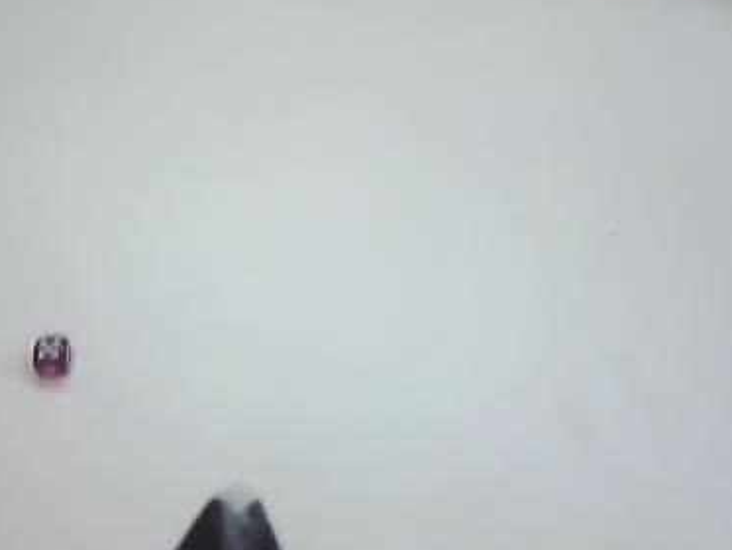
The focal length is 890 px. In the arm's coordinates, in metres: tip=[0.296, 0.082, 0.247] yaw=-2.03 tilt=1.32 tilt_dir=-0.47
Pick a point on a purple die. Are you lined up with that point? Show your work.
Purple die: at (52, 358)
Where the gripper would land, going straight down: below the image
Offset right in the image ≈ -0.082 m
Offset up in the image ≈ 0.135 m
Image right, in the arm's axes = (cos(yaw), sin(yaw)) = (cos(-2.03), sin(-2.03)) = (-0.443, -0.896)
Image up, in the arm's axes = (-sin(yaw), cos(yaw)) = (0.896, -0.443)
Move = offset right × image right + offset up × image up = -0.082 × (-0.443, -0.896) + 0.135 × (0.896, -0.443) = (0.157, 0.014) m
Target = tip + move = (0.296, 0.082) + (0.157, 0.014) = (0.453, 0.096) m
Distance to move = √(0.157² + 0.014²) = 0.158 m
Lined up (within 0.02 m)? 0.158 ≥ 0.02, so no
